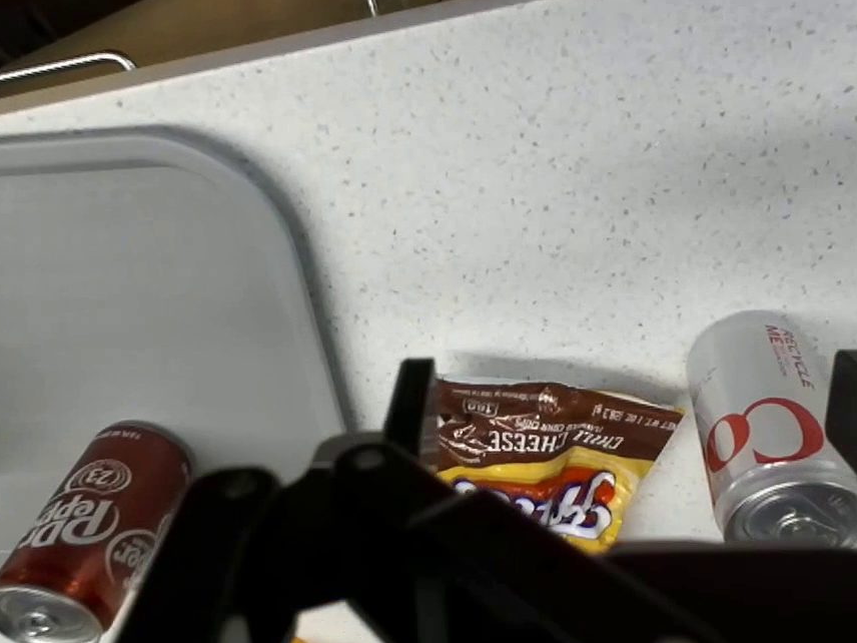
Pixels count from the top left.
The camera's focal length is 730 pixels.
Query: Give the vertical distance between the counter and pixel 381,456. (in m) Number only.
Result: 0.208
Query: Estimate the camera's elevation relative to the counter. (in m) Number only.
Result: 0.286
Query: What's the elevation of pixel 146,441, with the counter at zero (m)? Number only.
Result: 0.016
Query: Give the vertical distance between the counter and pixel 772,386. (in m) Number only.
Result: 0.056
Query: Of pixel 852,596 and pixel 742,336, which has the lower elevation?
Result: pixel 742,336
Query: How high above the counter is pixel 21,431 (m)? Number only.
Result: 0.000
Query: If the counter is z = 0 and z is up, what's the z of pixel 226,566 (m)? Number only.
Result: 0.234
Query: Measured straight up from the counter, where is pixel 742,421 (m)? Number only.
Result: 0.070
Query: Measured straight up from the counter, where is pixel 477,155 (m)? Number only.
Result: 0.000
